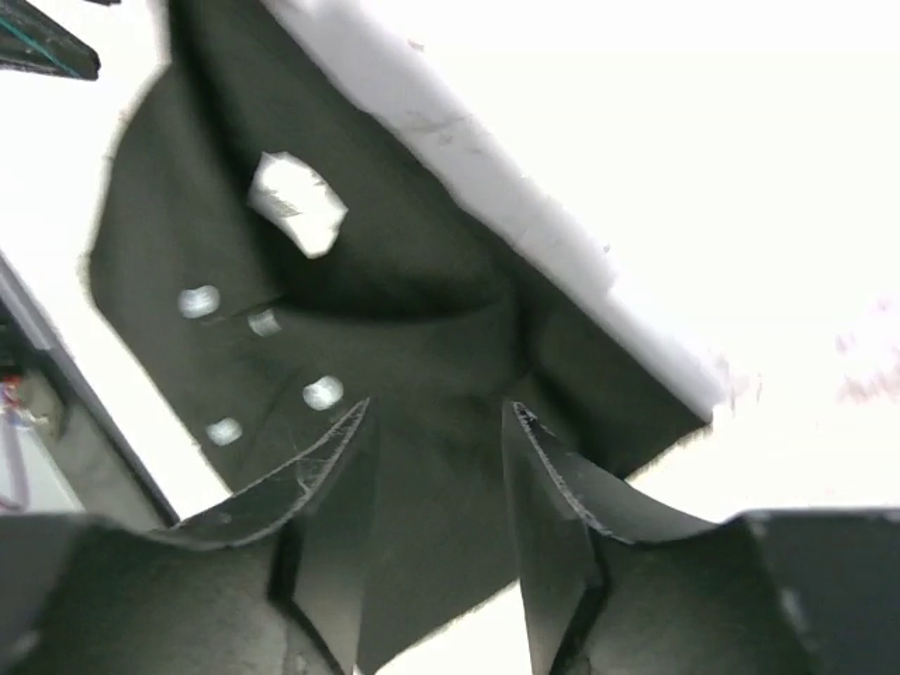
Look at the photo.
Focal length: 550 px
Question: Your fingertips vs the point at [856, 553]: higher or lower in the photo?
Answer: Higher

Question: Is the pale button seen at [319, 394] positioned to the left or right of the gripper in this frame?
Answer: left

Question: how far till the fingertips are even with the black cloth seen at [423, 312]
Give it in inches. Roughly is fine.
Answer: 2

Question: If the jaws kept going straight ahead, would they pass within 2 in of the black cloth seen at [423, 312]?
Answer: Yes

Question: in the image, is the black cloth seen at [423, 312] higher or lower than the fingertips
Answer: Higher

